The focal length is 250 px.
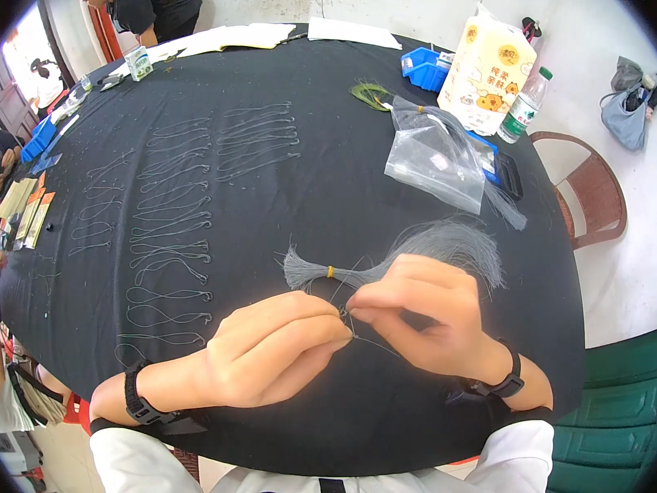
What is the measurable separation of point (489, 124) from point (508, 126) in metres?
0.06

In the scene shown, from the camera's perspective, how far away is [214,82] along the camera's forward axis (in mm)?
440

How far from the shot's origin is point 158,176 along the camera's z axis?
0.33 meters

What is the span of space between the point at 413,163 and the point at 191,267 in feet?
1.09

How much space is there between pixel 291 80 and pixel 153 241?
1.357ft

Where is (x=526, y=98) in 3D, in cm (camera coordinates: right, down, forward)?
(41.2, -31.5, 33.3)

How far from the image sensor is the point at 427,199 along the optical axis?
0.36 metres

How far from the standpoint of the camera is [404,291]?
132 millimetres

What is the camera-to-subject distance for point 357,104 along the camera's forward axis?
431mm

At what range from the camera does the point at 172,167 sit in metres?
0.34

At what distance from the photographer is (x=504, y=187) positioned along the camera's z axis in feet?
1.22

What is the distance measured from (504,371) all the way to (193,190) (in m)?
0.44

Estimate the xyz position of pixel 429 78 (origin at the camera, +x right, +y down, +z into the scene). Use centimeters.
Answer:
(22.9, -38.3, 44.6)

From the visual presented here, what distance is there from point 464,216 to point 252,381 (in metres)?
0.36

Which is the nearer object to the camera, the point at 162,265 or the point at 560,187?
the point at 162,265

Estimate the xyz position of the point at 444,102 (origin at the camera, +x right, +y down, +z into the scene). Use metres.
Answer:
(0.245, -0.307, 0.429)

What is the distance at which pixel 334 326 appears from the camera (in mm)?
123

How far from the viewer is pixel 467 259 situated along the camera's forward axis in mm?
322

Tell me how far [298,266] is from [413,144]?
0.24 metres
